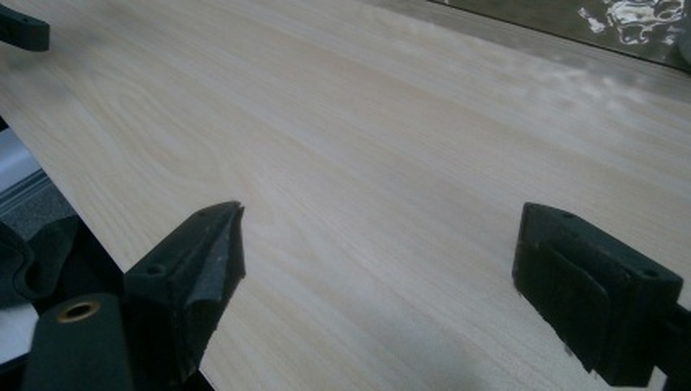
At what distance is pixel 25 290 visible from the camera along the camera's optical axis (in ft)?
0.801

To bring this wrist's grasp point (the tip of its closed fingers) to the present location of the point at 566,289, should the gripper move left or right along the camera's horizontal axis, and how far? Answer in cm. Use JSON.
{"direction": "right", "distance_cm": 4.1}

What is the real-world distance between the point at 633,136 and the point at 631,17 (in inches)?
3.01

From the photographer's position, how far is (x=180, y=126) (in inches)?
8.95

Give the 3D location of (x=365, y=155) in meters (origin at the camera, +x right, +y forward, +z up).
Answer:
(0.012, 0.196, 0.022)

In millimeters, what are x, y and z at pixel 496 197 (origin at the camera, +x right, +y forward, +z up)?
(73, 171, -1)

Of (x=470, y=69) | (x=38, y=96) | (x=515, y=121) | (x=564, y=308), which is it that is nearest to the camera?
(x=564, y=308)

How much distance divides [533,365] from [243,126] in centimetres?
19.2

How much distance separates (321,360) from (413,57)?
0.203m

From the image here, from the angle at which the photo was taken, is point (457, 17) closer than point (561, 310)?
No

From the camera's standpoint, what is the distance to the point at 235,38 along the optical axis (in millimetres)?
288

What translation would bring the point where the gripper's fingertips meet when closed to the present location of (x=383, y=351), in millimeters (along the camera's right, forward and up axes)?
(6, 22, -53)

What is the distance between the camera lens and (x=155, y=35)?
0.306 meters

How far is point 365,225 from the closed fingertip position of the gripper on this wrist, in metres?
0.057

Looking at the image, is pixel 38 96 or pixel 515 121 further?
pixel 38 96

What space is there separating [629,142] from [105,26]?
418 millimetres

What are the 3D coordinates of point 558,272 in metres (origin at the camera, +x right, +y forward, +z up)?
(0.049, 0.081, -0.018)

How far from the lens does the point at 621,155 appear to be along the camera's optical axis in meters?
0.179

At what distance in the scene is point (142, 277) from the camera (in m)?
0.062

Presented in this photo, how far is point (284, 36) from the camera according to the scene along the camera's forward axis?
281mm

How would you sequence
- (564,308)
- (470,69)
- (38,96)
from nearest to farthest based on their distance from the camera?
(564,308), (470,69), (38,96)

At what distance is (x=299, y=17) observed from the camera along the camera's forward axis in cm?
29.9

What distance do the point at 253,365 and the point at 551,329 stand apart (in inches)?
4.51

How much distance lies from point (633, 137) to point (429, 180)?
0.363 ft

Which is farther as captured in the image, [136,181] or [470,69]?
[470,69]

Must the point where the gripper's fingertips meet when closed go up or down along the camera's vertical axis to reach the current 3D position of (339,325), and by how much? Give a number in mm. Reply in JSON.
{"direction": "down", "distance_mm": 46}

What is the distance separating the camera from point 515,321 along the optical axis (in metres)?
0.136
